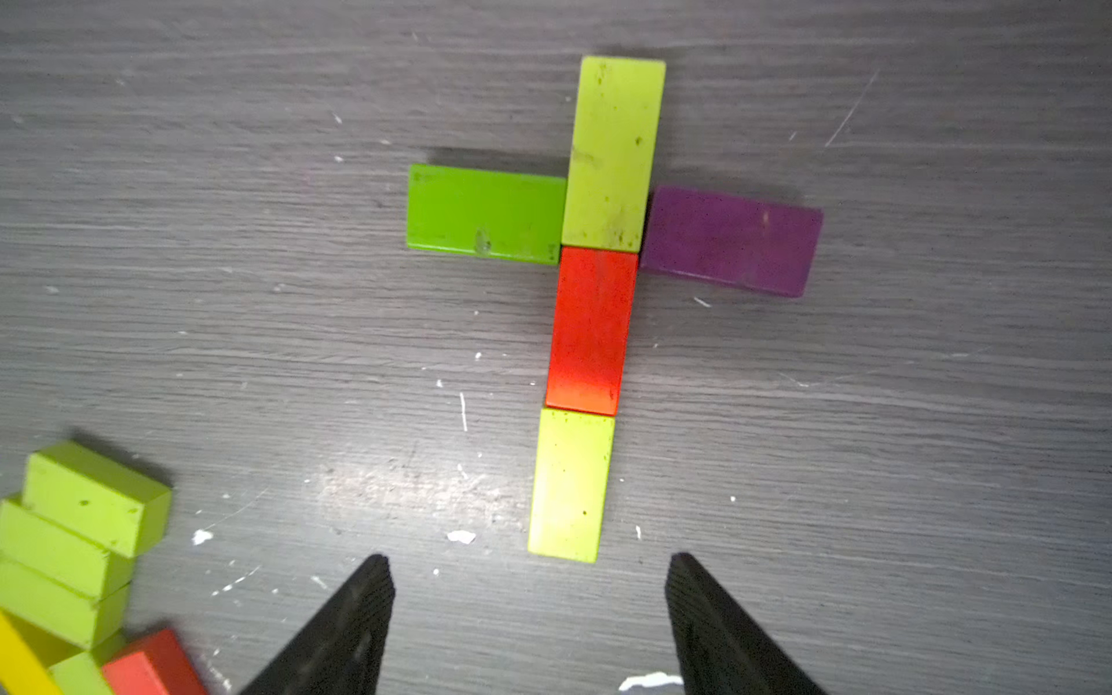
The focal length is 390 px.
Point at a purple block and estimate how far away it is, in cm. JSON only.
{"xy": [724, 240], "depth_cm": 13.9}
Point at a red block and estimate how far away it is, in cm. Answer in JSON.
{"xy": [596, 273], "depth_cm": 14.4}
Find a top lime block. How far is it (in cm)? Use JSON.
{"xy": [619, 83], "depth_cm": 13.5}
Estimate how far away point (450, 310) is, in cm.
16.6
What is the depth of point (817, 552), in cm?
16.3
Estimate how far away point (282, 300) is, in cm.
17.3
